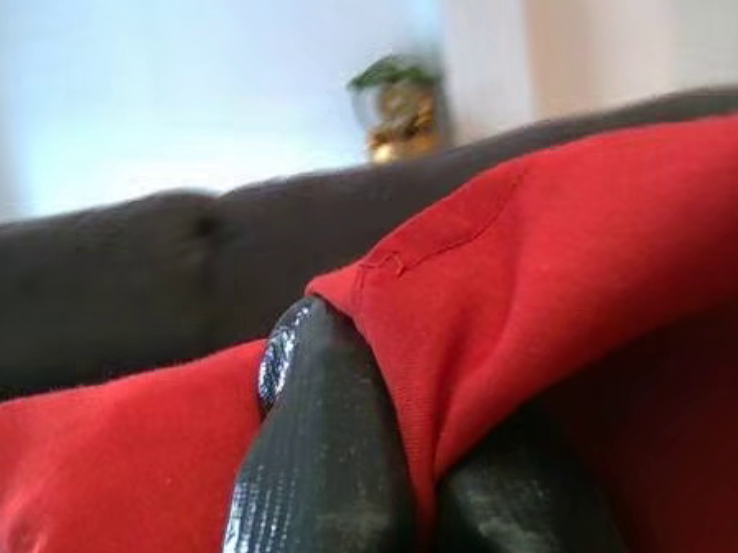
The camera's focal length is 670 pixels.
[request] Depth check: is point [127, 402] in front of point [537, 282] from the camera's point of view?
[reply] no
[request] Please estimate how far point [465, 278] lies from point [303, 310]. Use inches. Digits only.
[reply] 1
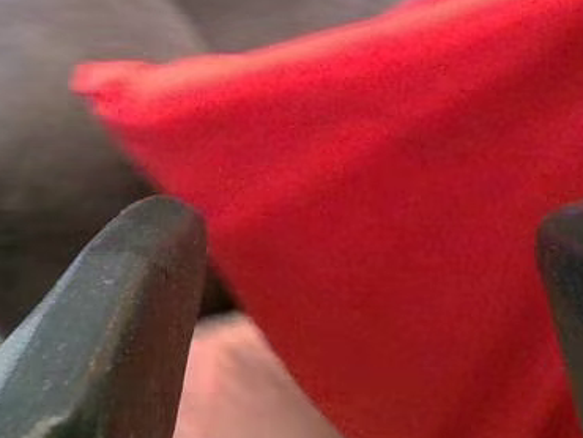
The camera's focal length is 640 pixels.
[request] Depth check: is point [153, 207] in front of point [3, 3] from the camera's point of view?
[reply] yes
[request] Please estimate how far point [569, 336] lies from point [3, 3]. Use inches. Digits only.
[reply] 21
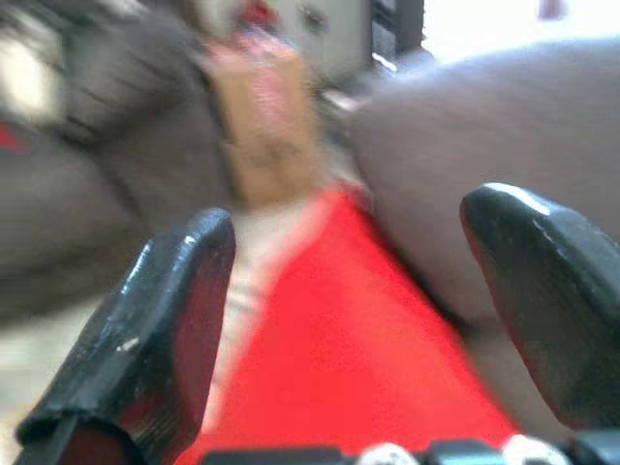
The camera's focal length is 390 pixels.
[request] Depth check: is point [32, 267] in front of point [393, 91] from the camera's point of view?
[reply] no
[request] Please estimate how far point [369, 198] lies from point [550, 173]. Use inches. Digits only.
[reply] 6
